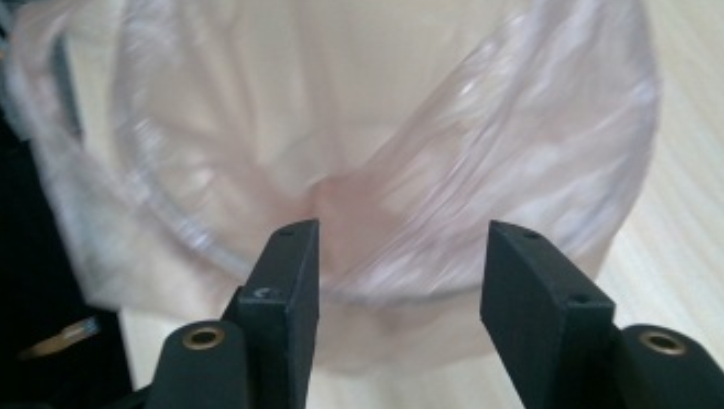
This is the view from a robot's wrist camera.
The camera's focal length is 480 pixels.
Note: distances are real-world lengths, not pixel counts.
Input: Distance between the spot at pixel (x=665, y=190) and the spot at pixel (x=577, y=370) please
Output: Approximately 0.293 m.
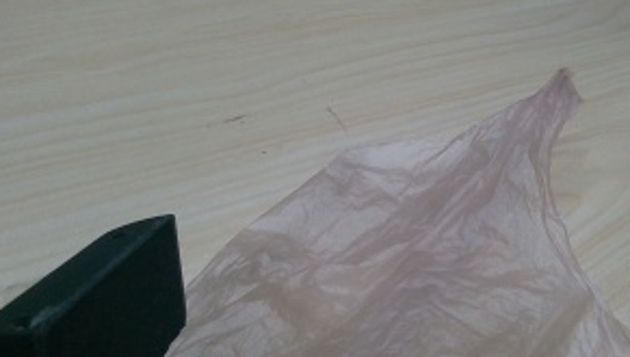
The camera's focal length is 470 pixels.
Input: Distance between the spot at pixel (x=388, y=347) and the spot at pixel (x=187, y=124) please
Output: Approximately 0.136 m.
